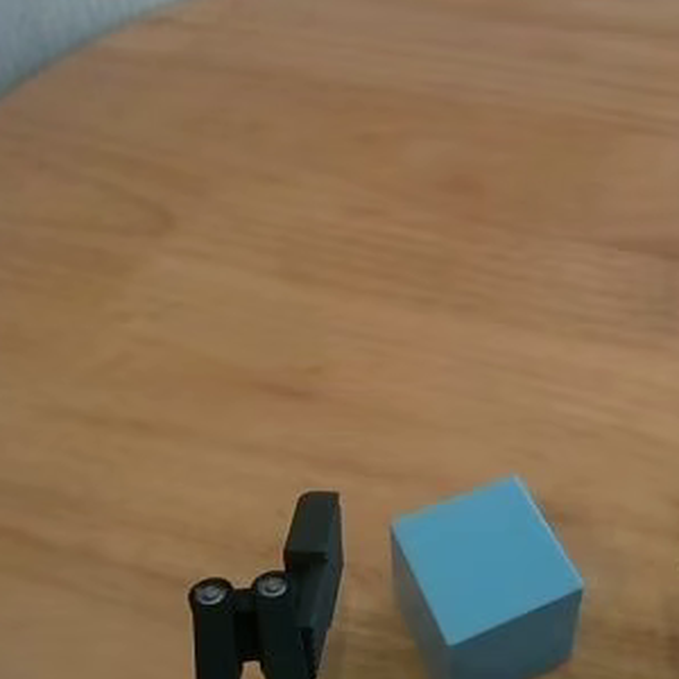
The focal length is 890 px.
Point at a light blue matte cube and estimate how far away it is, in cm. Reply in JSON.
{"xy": [485, 580], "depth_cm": 17.3}
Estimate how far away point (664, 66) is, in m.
0.392
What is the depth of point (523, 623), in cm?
17.1
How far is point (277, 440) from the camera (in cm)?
23.6
